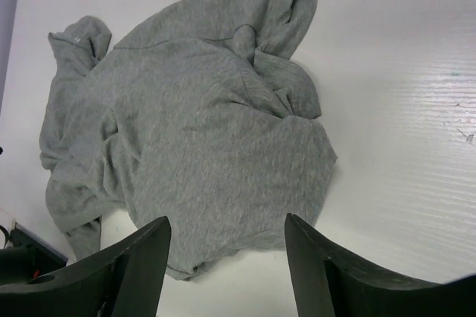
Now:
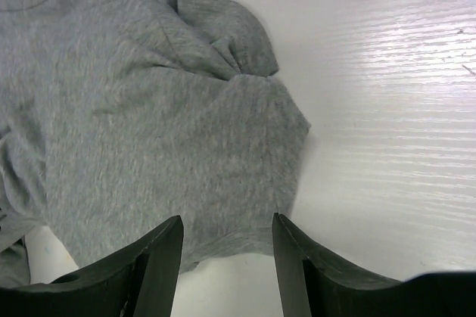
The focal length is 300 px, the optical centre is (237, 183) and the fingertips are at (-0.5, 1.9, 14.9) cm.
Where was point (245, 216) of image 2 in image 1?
[280, 219]
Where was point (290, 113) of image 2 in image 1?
[323, 147]
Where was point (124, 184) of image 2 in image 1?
[195, 182]
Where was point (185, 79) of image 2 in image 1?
[253, 114]
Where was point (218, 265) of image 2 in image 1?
[253, 256]
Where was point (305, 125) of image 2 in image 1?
[333, 156]
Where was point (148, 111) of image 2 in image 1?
[222, 132]
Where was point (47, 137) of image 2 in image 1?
[145, 141]
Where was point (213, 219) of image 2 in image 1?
[255, 217]
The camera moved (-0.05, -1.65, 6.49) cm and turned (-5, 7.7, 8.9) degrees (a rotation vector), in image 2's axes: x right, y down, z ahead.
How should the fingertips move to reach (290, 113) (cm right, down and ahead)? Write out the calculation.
Same point in image 1: (323, 147)
Lens distortion: small, but the parallax is too slight for a reliable depth
Depth ≈ 16.1 cm
Right of the camera = (x - centre x) × depth / focal length = (290 - 237) × 16.1 / 300 = 2.8 cm
Down from the camera = (y - centre y) × depth / focal length = (113 - 183) × 16.1 / 300 = -3.8 cm
Offset = (right, down, depth) - fingertips = (2.8, -3.8, 16.1) - (-0.5, 1.9, 14.9) = (3.3, -5.7, 1.2) cm
Would closing now pinch that exact spot? no
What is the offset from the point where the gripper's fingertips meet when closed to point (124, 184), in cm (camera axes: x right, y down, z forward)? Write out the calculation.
Same point in image 1: (195, 182)
Lens distortion: small
Without the rotation = (195, 182) rotated by (5, -7.7, -8.9) degrees = (151, 165)
Shift in x = 151 - 124 = 27 px
Pixels from centre = 151 - 237 = -86 px
Depth = (focal length × move right - pixels from centre × move ahead) / shift = (300 × (-0.05) - (-86) × 6.49) / 27 = (-15 - (-558.14)) / 27 = 543.14 / 27 = 20.1 cm
Right of the camera = (x - centre x) × depth / focal length = (124 - 237) × 20.1 / 300 = -7.6 cm
Down from the camera = (y - centre y) × depth / focal length = (184 - 183) × 20.1 / 300 = 0.1 cm
Offset = (right, down, depth) - fingertips = (-7.6, 0.1, 20.1) - (-0.5, 1.9, 14.9) = (-7.1, -1.8, 5.2) cm
Would closing now pinch that exact spot? no
